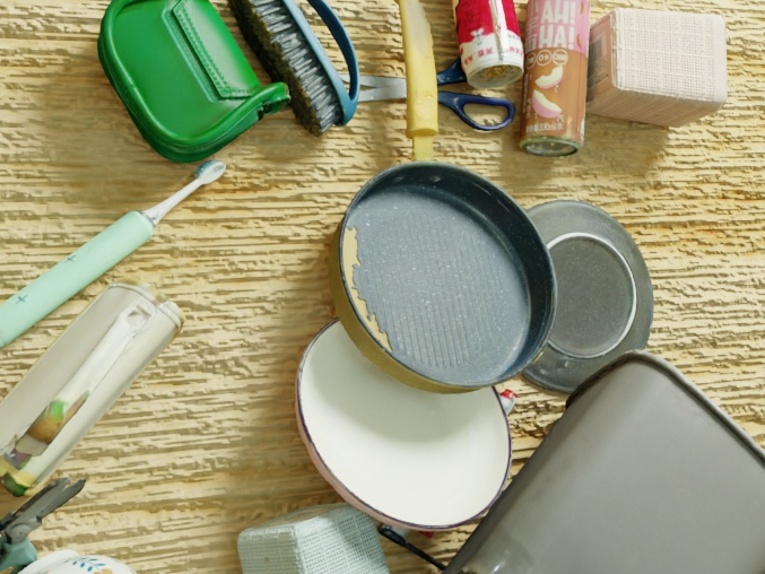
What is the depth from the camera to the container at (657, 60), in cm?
95.2
